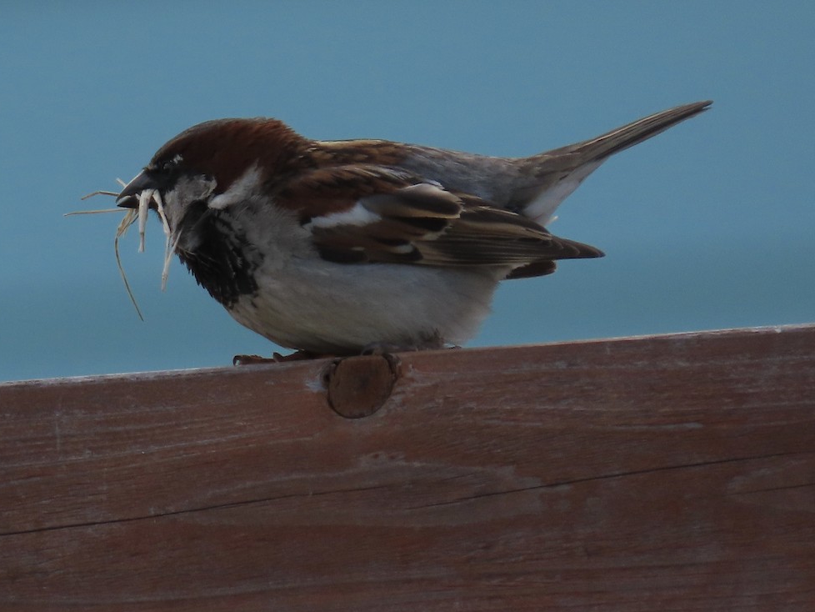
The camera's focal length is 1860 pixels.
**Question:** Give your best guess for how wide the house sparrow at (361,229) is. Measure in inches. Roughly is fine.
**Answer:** 2

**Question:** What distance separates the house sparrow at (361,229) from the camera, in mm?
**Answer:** 430

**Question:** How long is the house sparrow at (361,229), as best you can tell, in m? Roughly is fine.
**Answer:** 0.14

